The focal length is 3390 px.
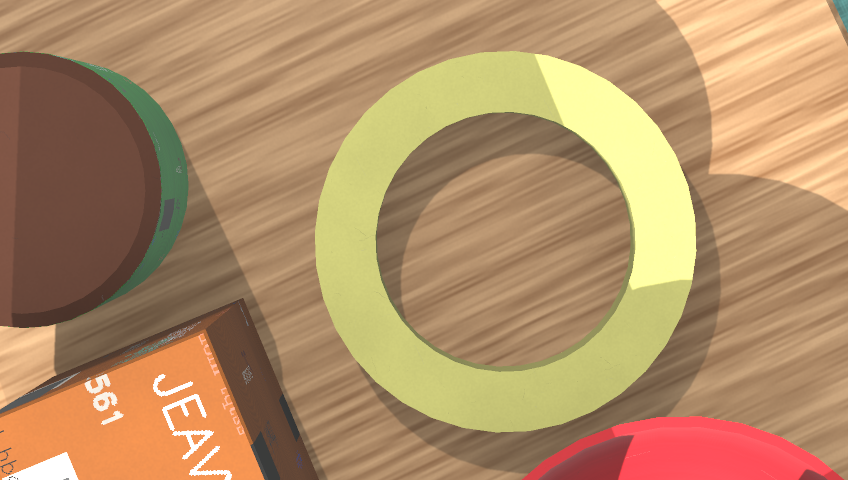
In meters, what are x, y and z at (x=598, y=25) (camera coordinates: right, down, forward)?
(0.052, -0.064, 1.013)

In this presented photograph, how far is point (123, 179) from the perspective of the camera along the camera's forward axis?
0.904m

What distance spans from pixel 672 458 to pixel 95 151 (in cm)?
20.4

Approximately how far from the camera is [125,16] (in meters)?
1.013

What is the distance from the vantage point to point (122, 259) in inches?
35.62

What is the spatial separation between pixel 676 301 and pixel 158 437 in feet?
0.678

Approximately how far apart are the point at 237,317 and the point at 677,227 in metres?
0.133

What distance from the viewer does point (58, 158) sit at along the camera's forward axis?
2.966 feet

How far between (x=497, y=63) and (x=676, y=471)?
13.1 centimetres

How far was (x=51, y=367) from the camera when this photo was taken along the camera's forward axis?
1016mm

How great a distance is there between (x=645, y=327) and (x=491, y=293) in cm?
5.1

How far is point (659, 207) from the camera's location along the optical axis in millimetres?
990

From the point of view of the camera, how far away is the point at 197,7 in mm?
1013

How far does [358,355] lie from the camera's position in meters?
0.991

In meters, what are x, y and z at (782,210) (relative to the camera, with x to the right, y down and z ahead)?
(0.107, -0.009, 1.014)

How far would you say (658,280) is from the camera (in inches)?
39.01

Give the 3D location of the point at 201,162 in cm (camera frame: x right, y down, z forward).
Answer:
(-6.7, -2.3, 101.4)

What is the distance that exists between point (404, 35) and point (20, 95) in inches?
5.94
